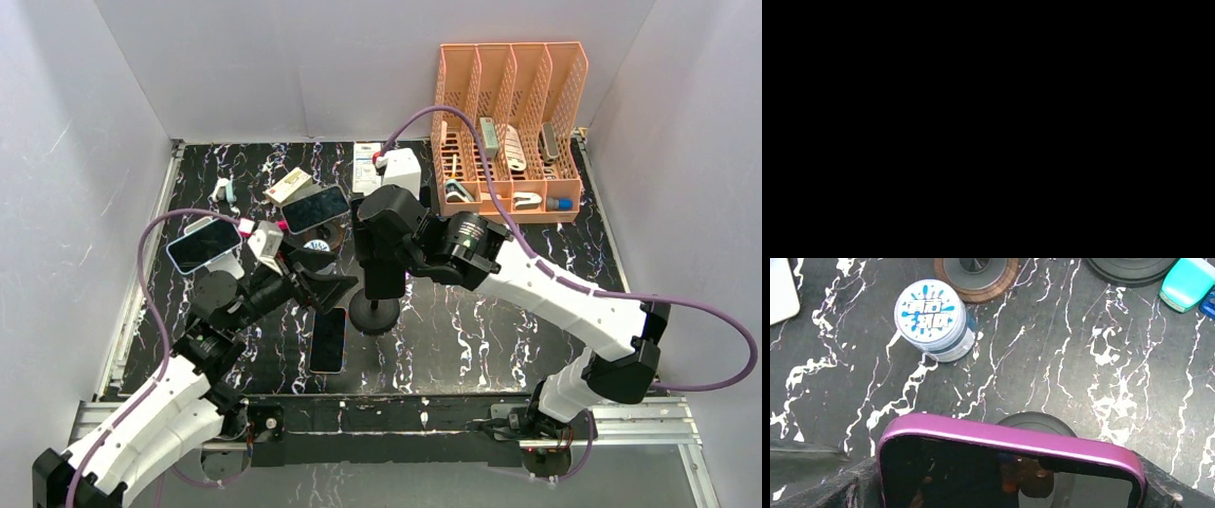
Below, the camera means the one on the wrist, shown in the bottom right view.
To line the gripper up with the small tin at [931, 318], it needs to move 8.1 cm left.
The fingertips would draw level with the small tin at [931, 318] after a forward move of 23.5 cm.
